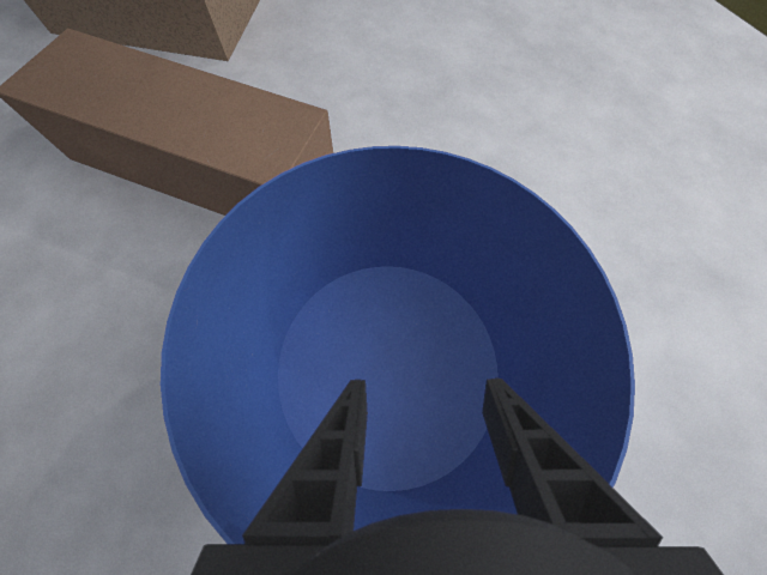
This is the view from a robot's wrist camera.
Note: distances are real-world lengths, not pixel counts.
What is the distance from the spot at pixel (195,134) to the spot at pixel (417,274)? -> Approximately 20.4 centimeters
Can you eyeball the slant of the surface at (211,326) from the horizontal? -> Approximately 84 degrees
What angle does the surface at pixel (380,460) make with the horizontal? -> Approximately 0 degrees
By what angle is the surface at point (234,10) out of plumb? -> Approximately 0 degrees
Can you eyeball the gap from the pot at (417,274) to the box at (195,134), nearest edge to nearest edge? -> Approximately 3.6 centimeters
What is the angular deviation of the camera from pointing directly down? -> Approximately 22 degrees
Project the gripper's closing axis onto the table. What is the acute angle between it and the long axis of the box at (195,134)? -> Approximately 21 degrees
